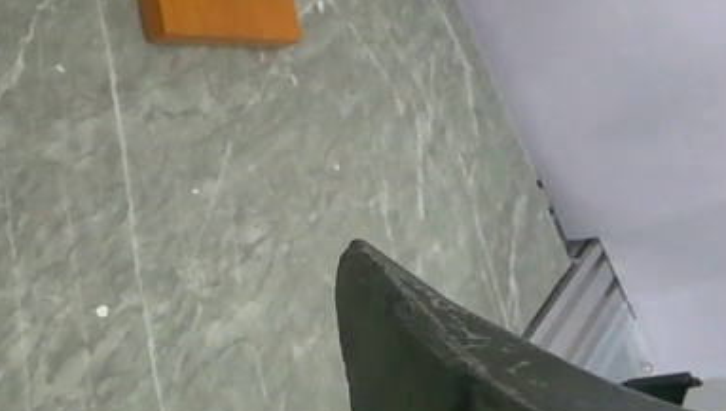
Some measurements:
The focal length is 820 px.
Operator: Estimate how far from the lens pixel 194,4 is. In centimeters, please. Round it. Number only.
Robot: 48
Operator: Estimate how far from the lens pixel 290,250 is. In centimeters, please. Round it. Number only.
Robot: 53
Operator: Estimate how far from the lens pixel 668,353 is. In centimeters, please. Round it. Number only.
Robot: 90
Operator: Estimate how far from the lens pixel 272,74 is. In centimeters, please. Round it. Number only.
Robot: 55
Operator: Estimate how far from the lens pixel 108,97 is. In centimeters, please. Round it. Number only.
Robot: 44
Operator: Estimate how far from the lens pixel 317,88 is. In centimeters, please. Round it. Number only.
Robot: 59
